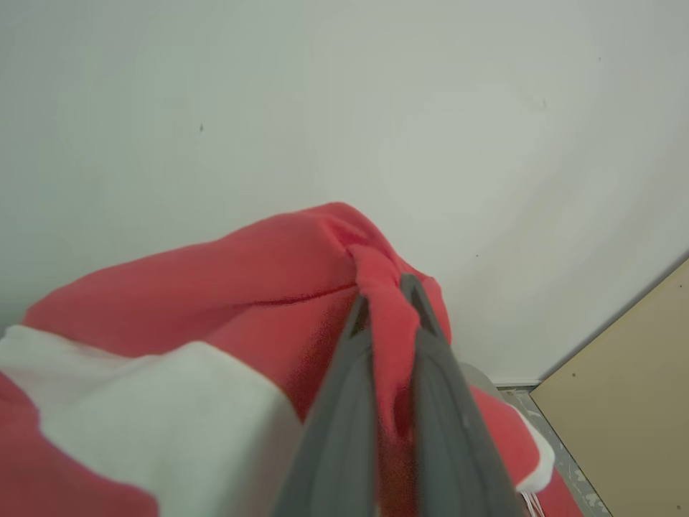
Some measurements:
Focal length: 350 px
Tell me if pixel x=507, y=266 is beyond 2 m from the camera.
No.
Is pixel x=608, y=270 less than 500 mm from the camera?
No.
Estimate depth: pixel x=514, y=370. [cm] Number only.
117.6
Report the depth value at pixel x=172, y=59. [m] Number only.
0.403
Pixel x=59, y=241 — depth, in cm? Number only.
47.3
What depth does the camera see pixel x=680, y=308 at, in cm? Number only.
80.6
